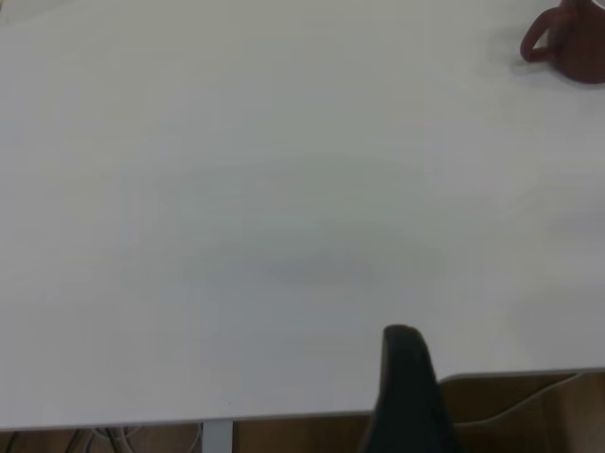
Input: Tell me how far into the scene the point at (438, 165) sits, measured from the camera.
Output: About 54.5 cm from the camera.
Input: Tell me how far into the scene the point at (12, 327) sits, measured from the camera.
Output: About 50.4 cm from the camera.
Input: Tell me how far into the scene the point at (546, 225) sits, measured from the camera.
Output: About 51.2 cm from the camera.
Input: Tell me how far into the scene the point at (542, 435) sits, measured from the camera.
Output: About 130.3 cm from the camera.
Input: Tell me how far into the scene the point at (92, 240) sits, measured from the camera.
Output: About 53.4 cm from the camera.
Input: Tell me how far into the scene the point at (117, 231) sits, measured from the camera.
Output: About 53.7 cm from the camera.
